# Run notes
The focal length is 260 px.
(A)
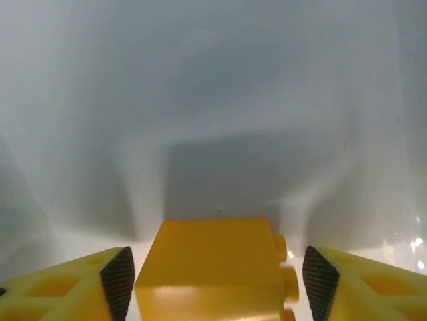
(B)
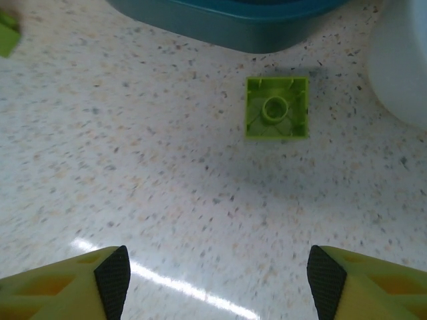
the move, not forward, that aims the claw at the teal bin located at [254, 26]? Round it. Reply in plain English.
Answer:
To center the teal bin located at [254, 26] on the tool axis, the gripper moves 1 inch to the right and 3 inches up.
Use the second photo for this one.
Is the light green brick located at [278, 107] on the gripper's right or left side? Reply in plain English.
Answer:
The side of the gripper that the light green brick located at [278, 107] is on is the right.
